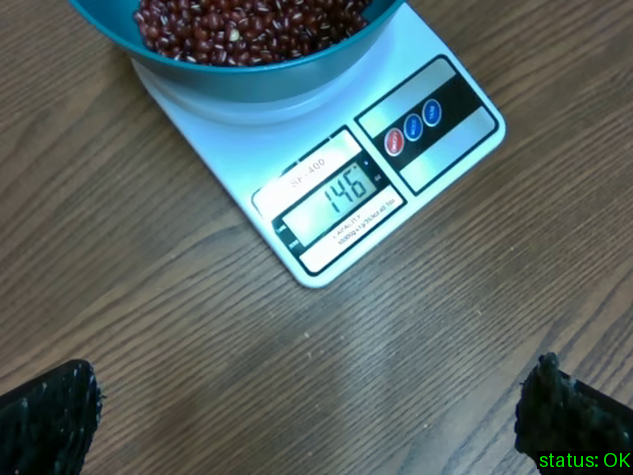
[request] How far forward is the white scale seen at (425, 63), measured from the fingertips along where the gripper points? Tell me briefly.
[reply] 20.3 cm from the fingertips.
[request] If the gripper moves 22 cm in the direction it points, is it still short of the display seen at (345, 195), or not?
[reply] Nope
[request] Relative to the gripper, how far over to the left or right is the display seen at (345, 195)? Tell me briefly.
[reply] Roughly 1.5 cm to the right.
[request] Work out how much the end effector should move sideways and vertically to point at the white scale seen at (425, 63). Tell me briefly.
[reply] Roughly 6.2 cm to the right and 4.5 cm up.
